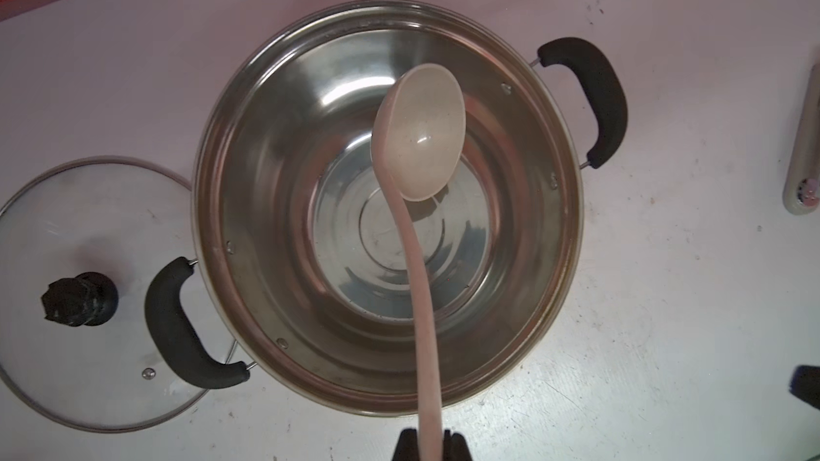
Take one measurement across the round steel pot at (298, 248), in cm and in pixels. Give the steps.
Actual size ≈ 26.3 cm
Edge pixels: (193, 210), (581, 204)
Size in the image = √((581 - 193)² + (210 - 204)²) = 388 px
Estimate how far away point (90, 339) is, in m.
0.319
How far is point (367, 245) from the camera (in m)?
0.338
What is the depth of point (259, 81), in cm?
21.9
